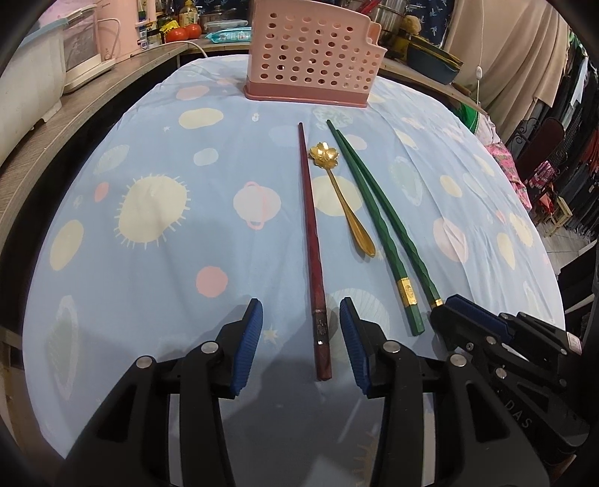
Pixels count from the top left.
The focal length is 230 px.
Does this frame include the red chopstick? Write 1 for yes and 0 for no.
1
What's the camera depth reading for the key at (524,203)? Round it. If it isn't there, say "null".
null
